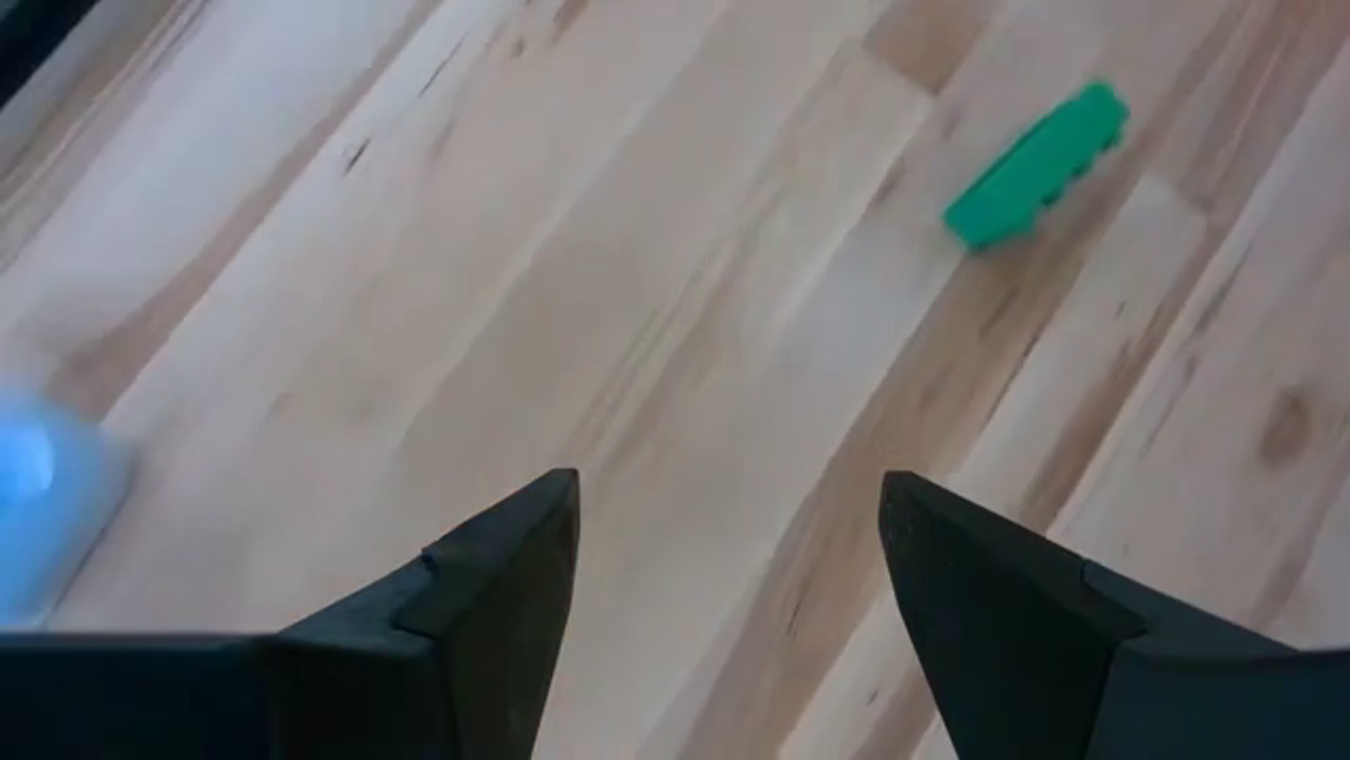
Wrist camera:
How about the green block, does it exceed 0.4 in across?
yep

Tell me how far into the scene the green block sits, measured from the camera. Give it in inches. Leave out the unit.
9.7

